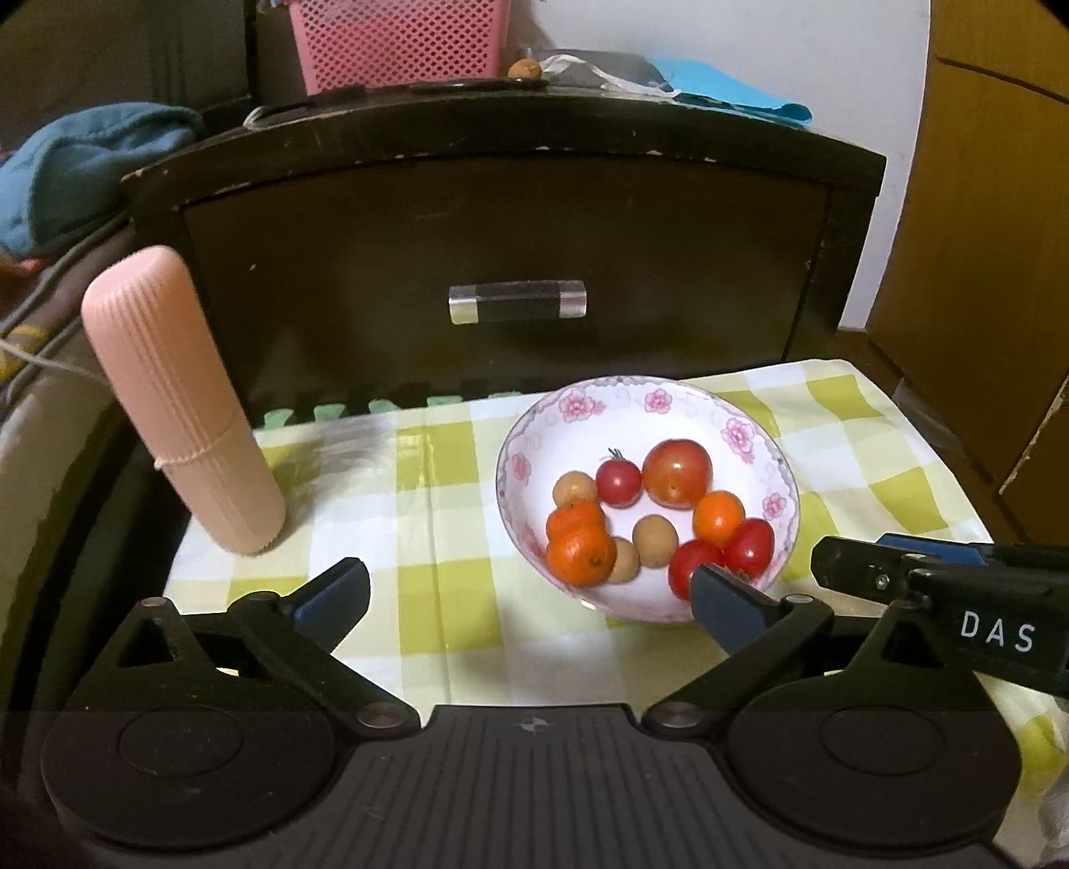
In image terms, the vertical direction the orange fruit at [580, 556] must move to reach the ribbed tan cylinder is up.
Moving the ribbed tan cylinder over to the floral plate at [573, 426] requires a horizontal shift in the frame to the right.
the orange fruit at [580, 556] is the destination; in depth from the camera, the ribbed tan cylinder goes farther
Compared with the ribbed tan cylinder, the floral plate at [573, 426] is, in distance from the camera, farther.
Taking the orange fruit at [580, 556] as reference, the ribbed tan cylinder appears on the left side in the photo.
